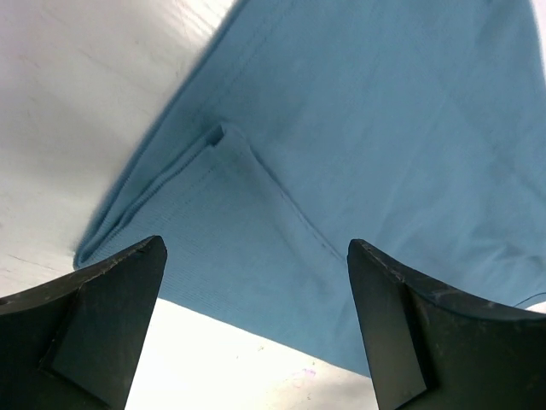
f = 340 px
(1) How far is the blue cloth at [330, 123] from the end effector fingertips, in centimeters? No need to be exact. Digits only.
Solution: 9
